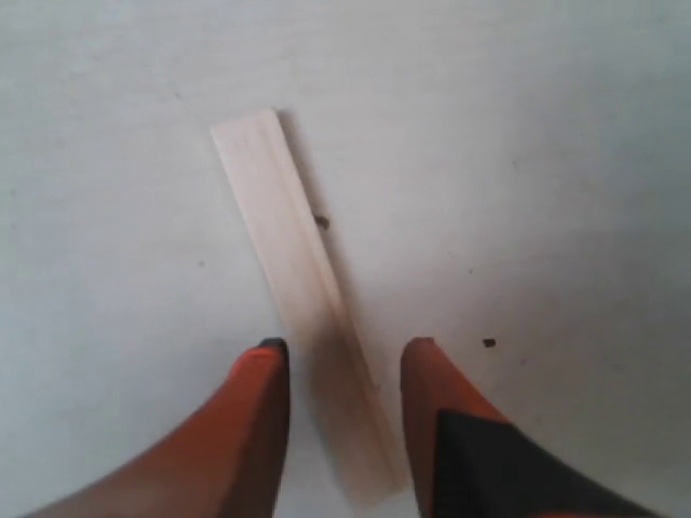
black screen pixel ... Not in this picture.
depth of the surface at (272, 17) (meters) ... 0.151
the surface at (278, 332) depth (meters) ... 0.150
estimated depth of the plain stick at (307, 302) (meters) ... 0.150
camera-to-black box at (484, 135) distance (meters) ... Not in the image.
